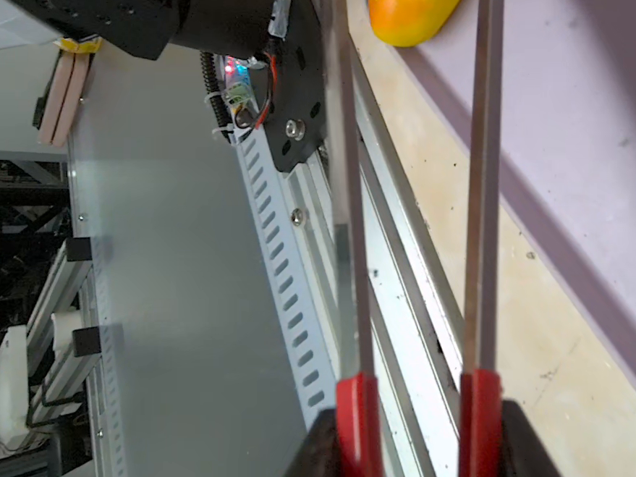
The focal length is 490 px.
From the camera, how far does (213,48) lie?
11.53 inches

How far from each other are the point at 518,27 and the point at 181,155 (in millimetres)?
345

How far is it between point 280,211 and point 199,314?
14.1cm

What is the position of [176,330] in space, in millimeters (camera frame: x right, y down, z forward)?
(-113, 69, 464)

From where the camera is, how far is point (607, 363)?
156 millimetres

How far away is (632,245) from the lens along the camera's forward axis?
143 millimetres

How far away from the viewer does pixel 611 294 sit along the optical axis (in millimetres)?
150

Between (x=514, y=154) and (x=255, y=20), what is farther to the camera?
(x=255, y=20)

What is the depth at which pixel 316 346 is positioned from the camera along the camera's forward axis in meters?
0.295

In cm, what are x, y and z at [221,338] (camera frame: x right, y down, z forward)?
(-6.6, 6.6, 39.5)

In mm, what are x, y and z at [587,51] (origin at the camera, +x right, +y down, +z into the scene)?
(94, -61, 150)

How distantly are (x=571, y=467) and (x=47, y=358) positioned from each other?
86.8 cm

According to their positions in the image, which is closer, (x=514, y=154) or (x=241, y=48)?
(x=514, y=154)

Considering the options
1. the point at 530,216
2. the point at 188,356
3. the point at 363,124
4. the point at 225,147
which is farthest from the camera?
the point at 188,356

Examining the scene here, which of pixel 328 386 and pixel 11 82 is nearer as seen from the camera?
pixel 328 386

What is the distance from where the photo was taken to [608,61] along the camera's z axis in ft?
0.472

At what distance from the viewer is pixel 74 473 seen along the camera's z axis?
3.598 feet

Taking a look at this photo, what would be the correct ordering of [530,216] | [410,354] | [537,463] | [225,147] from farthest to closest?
1. [225,147]
2. [410,354]
3. [530,216]
4. [537,463]

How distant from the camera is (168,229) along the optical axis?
48.0 centimetres

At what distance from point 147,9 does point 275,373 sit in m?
0.210

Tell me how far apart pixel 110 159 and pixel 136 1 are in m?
0.422

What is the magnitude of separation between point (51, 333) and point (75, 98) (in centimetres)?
32.3

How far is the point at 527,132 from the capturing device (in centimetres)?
17.2
